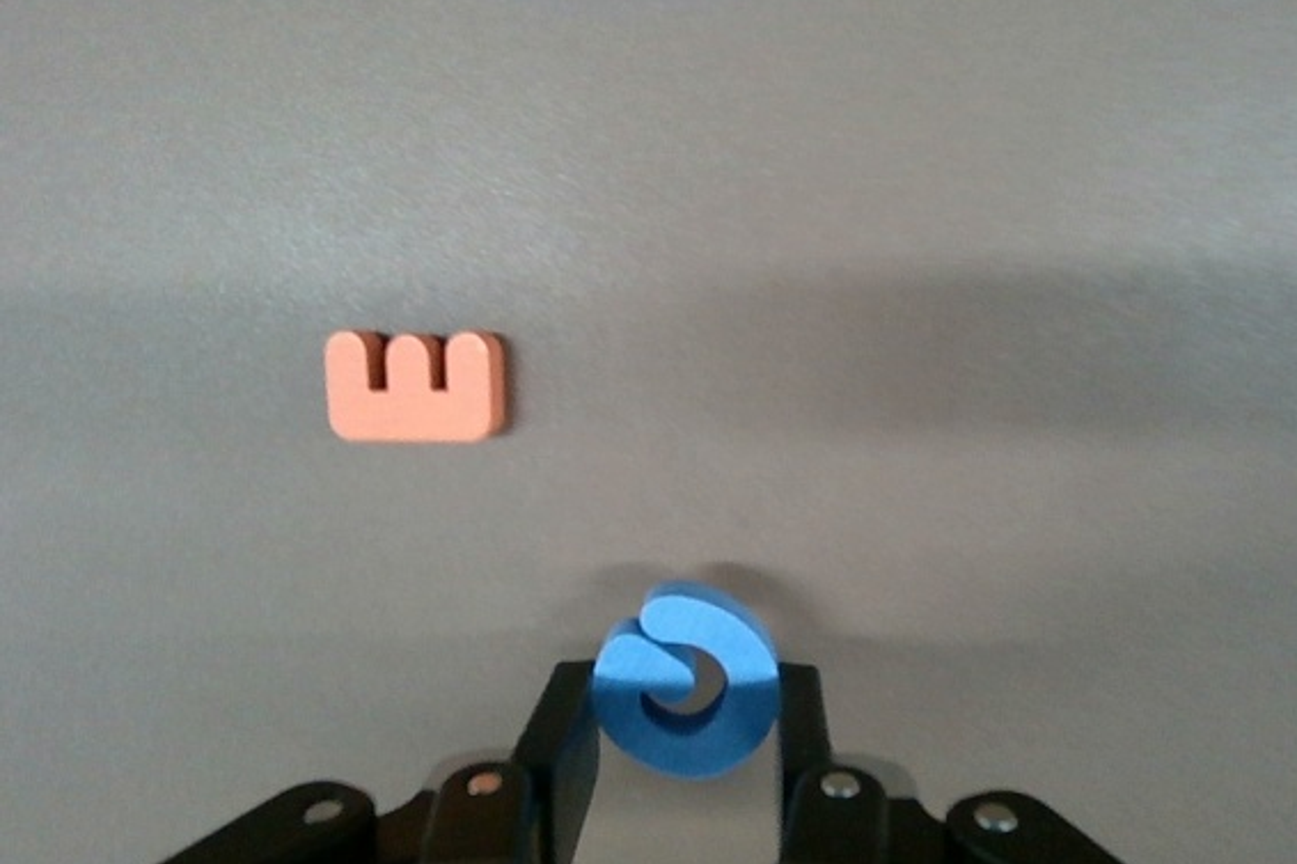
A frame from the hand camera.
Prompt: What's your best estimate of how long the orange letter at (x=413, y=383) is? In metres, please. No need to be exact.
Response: 0.03

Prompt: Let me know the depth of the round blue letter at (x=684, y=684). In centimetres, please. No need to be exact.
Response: 15

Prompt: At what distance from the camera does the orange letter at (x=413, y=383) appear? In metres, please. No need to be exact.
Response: 0.16

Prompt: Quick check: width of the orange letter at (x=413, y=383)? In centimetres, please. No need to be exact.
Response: 2

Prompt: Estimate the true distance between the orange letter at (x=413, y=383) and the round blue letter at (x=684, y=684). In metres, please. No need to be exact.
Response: 0.07

